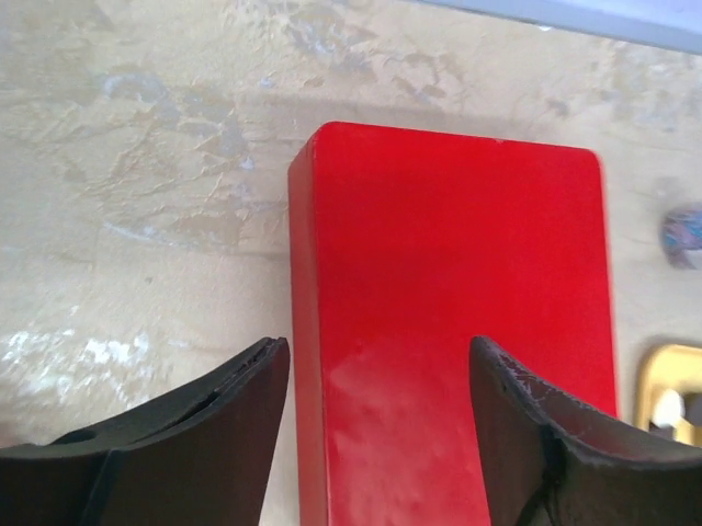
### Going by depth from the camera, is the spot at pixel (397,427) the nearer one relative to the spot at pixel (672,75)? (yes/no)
Yes.

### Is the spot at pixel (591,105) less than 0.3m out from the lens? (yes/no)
No.

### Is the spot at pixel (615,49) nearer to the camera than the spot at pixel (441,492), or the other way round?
The spot at pixel (441,492).

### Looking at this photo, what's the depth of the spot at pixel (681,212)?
0.396m.

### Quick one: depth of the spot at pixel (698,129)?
0.432m.

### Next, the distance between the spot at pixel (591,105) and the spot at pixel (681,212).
0.129m.

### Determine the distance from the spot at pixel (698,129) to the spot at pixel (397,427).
0.432m.

